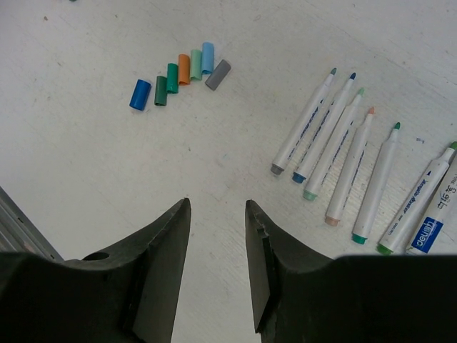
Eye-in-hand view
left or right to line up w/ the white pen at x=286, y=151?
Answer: right
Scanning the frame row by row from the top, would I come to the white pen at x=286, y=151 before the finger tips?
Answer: yep
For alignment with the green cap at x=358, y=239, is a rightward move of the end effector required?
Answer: yep
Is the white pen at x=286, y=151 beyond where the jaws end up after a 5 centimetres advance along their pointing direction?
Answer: yep
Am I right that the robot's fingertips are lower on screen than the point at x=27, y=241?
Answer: nope
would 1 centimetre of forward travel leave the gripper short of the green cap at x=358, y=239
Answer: yep
